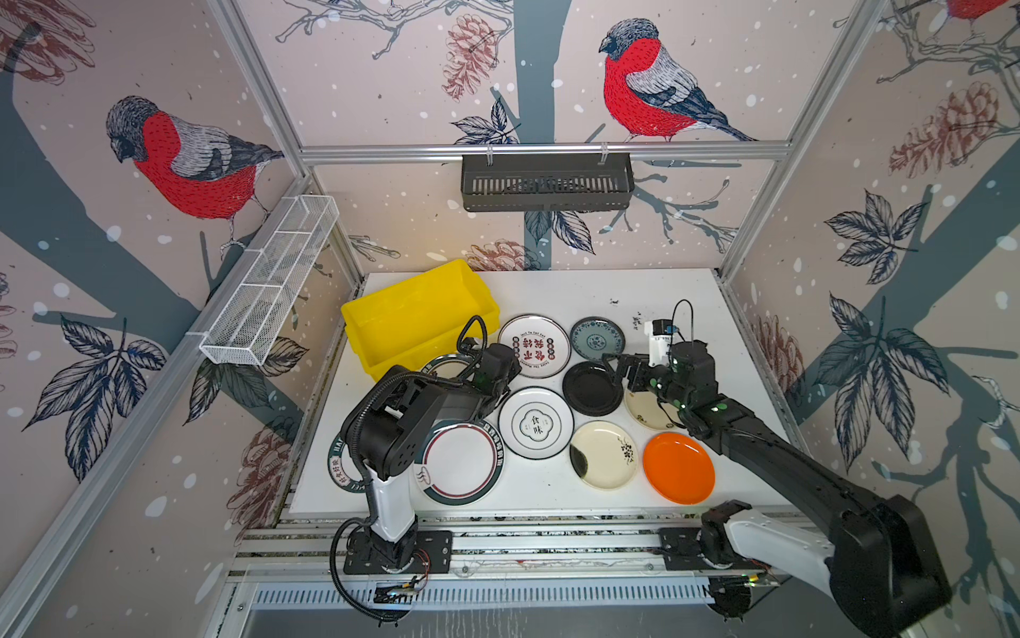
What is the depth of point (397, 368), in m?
0.557
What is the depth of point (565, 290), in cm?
123.3
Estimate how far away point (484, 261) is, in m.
1.266
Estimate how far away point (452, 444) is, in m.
0.894
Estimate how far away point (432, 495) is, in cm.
80.3
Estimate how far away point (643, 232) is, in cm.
119.4
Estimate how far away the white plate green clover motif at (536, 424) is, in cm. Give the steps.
Real size ~ 18.1 cm
Opposite edges: (498, 424), (575, 424)
Size in the image = 575 - 498 = 77 px
Focal length ~ 390 px
Distance = focal length * real size / size in the image = 390 * 18.1 / 77 = 91.7 cm
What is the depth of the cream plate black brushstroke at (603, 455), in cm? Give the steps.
Real size ~ 15.1 cm
Opposite edges: (580, 478), (626, 432)
Size in the image = sqrt((626 - 580)**2 + (478 - 432)**2) = 65 px
Distance = focal length * real size / size in the image = 390 * 15.1 / 65 = 90.6 cm
